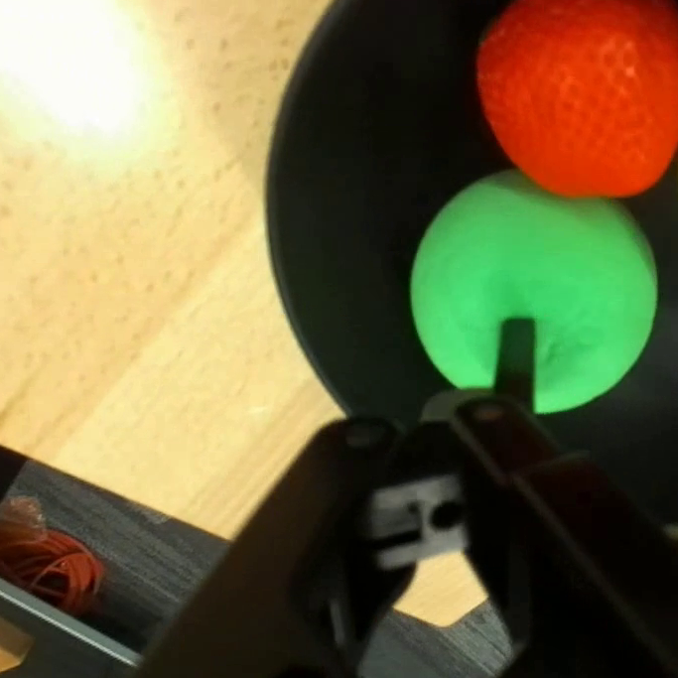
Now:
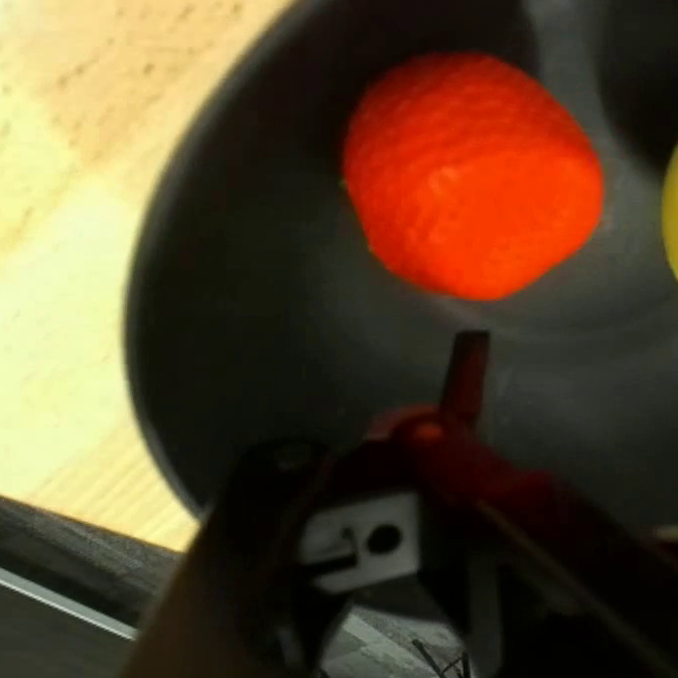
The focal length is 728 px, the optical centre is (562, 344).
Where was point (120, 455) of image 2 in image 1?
[250, 474]
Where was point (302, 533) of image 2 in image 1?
on the gripper
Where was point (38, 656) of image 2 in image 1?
out of view
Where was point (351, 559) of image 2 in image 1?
on the gripper
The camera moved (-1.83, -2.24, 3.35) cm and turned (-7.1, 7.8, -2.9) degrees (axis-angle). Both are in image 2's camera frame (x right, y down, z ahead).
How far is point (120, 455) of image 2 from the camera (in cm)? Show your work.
In image 1: (250, 474)
Lens distortion: small
With the camera's turn undone = (250, 474) rotated by (7.1, -7.8, 2.9) degrees = (125, 369)
Disparity in y = 369 - 455 = -86 px
Pixels from centre = 369 - 344 = 25 px
Depth = (focal length × move down - pixels from centre × move ahead) / disparity = (728 × (-2.24) - 25 × 3.35) / (-86) = (-1630.72 - 83.75) / (-86) = -1714.47 / (-86) = 19.9 cm
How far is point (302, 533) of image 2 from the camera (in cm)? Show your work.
In image 1: it moves with the camera, so can't triangulate
Depth ≈ 9.2 cm
